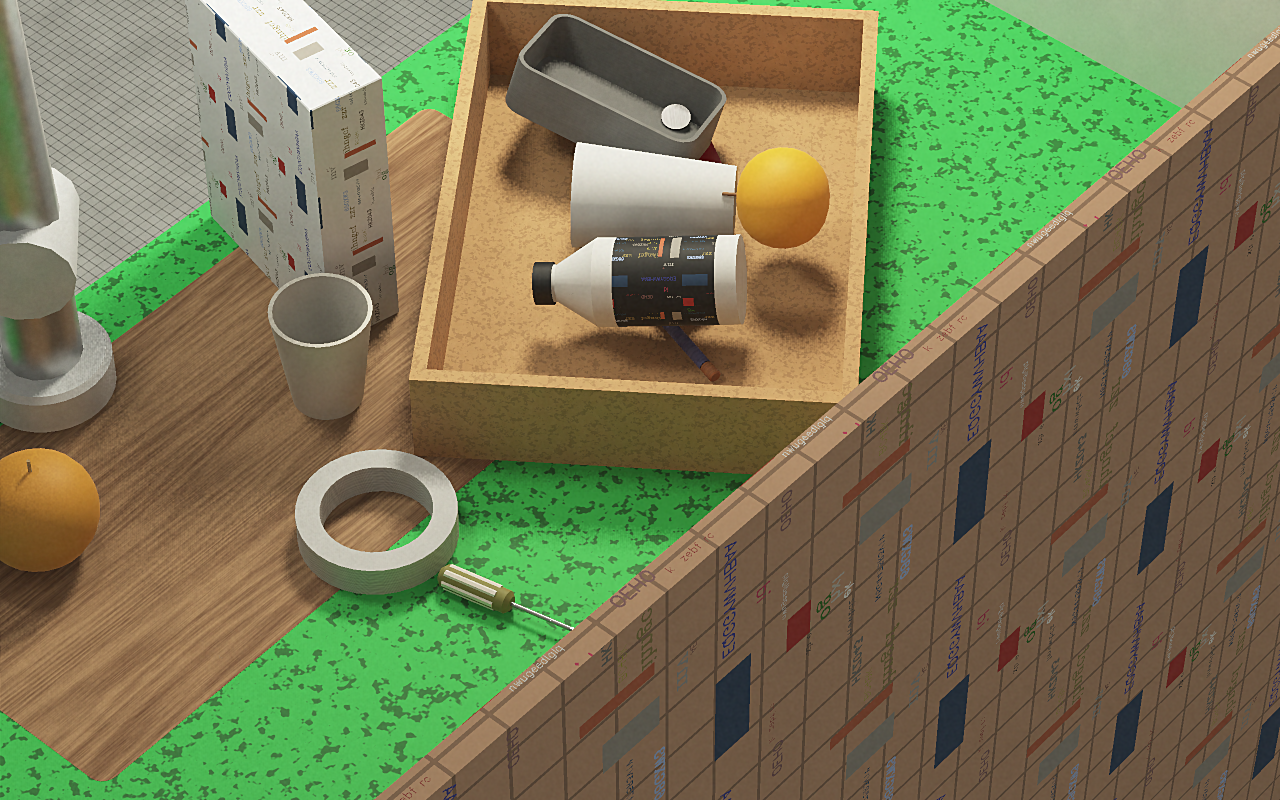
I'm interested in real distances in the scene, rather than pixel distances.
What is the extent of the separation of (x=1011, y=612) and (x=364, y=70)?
560 millimetres

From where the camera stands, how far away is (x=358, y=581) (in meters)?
2.464

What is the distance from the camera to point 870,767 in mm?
2351

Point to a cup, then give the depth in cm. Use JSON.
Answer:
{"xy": [323, 342], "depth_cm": 259.6}

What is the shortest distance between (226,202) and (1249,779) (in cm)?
94.8

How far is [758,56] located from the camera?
2787 mm

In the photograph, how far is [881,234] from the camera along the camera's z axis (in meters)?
2.705

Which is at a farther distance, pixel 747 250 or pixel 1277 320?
pixel 747 250

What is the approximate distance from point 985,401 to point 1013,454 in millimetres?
83

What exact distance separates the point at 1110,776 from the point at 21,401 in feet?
2.714

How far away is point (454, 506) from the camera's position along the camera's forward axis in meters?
2.493

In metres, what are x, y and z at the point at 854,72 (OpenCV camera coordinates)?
(0.160, -0.244, 2.791)

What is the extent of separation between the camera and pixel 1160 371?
2397 mm

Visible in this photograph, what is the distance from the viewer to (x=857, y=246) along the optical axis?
2.589 metres

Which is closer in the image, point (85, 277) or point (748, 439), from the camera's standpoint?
point (748, 439)

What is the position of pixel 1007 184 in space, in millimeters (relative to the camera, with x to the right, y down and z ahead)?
(269, -158, 2741)

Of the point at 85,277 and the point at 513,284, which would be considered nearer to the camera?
the point at 513,284

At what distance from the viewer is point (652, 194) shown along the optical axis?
8.644 ft
